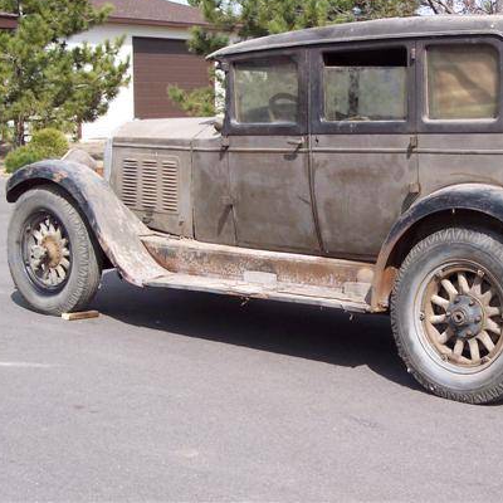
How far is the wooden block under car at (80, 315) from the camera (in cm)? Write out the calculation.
Edges: (61, 317), (99, 313)
Actual size ≈ 28.6 cm
Size in the image = √((99 - 61)² + (317 - 313)²) = 38 px
Focal length ≈ 870 px
Distance from the camera = focal length · actual size / size in the image = 870 · 28.6 / 38 = 654.8 cm
